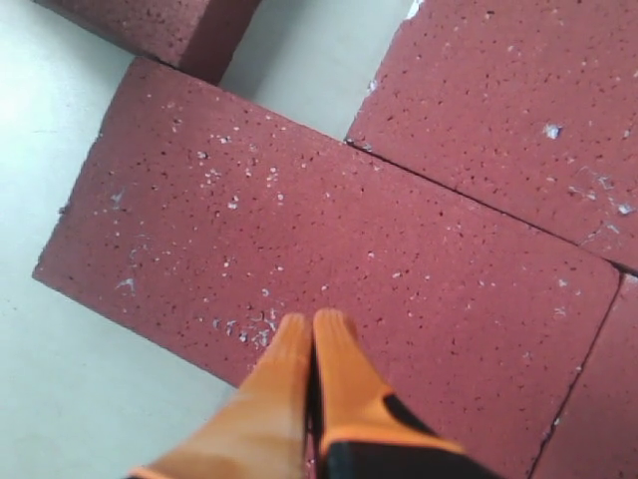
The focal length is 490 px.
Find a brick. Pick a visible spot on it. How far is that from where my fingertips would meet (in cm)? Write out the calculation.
Where the fingertips would meet: pixel (315, 348), depth ~ 12.0 cm
Brick: pixel (215, 219), depth ~ 22.6 cm
Ahead = object depth - fingertip depth = 22.6 - 12.0 = 10.6 cm
Right of the fingertips ~ -4.6 cm
Down from the fingertips ~ -3.2 cm
Distance = sqrt(ahead**2 + right**2 + down**2) = sqrt(10.6**2 + (-4.6)**2 + (-3.2)**2) = 12.0 cm
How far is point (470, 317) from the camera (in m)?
0.209
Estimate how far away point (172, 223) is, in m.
0.229
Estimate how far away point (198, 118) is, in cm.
23.0
